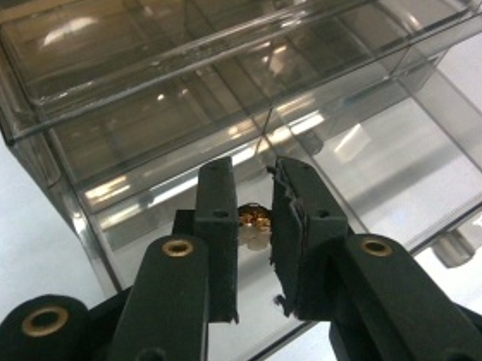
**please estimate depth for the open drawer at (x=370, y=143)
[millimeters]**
246mm

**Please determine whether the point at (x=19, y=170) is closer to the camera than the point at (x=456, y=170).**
Yes

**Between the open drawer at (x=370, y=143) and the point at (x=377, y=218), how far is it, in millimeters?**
53mm

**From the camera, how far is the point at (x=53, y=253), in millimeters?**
190mm

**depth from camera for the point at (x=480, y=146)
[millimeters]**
255mm

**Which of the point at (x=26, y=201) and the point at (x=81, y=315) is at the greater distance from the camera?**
The point at (x=26, y=201)

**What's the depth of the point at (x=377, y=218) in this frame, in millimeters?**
221mm

